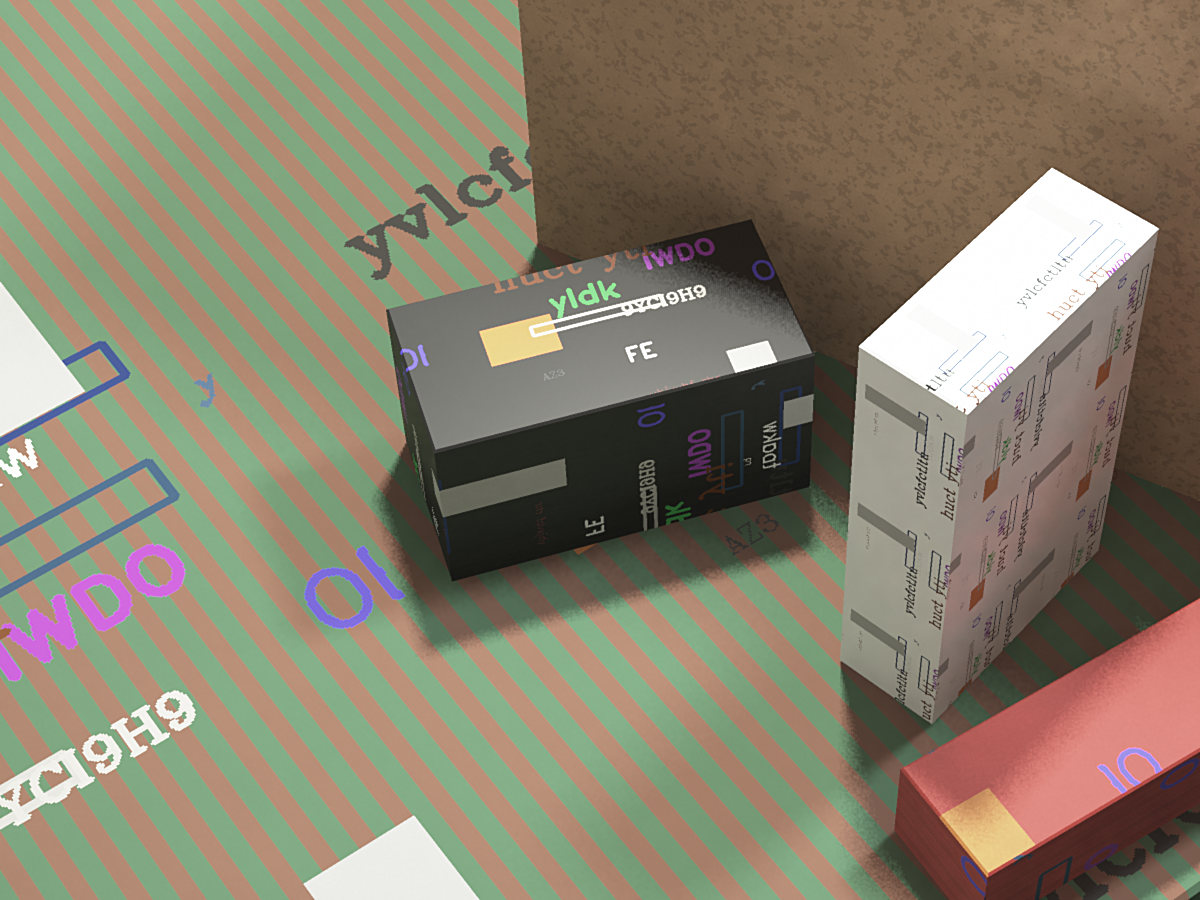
- Camera-to-box @ (x=989, y=440) range, in inches? No need to be exact. Say it as you would aloud.
- twenty-nine inches
- Camera-to-point at (x=186, y=328) range, in inches? No need to be exact. Say it as you would aloud.
- thirty-eight inches
- Camera-to-point at (x=759, y=459) range, in inches? No need to be exact. Say it as you would aloud.
- thirty-five inches
- Camera-to-point at (x=1035, y=507) range, in inches? No need to be exact. Say it as you would aloud.
- thirty-two inches
- Camera-to-point at (x=1163, y=358) range, in inches? No need to be exact. Say it as you would aloud.
- thirty-three inches
- Camera-to-point at (x=343, y=105) range, in inches? No need to be exact. Say it as you would aloud.
- forty inches
- The point at (x=409, y=293) is how far from the camera, in inches? No need to be exact. Say it as you would aloud.
- thirty-eight inches
- What's the depth to the point at (x=97, y=354), in inches? No need to be exact. Say it as you would aloud.
- thirty-seven inches
